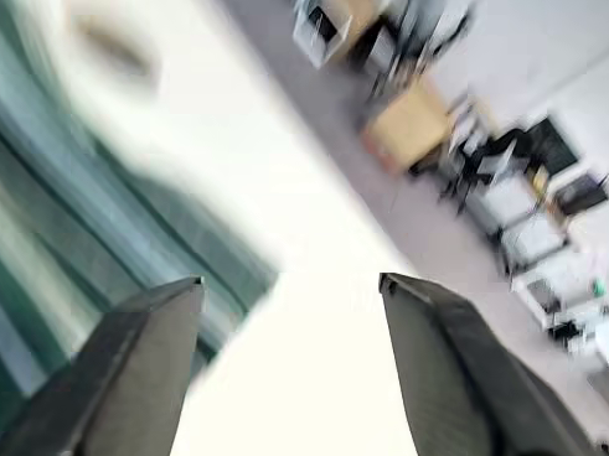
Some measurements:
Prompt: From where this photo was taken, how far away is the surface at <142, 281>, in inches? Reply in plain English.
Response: The surface at <142, 281> is at a depth of 8.0 inches.

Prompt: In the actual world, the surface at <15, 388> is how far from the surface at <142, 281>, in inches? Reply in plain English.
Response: As the crow flies, the surface at <15, 388> to the surface at <142, 281> is 2.9 inches.

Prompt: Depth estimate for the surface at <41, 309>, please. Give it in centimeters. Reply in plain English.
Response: The camera sees the surface at <41, 309> at a depth of 15.7 centimeters.

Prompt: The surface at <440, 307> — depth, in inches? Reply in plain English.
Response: From the viewpoint of this photo, the surface at <440, 307> is 2.8 inches away.

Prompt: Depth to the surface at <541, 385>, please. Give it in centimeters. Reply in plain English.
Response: Along the camera's viewing axis, the surface at <541, 385> is 5.9 centimeters out.

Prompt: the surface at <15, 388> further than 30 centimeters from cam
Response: nope

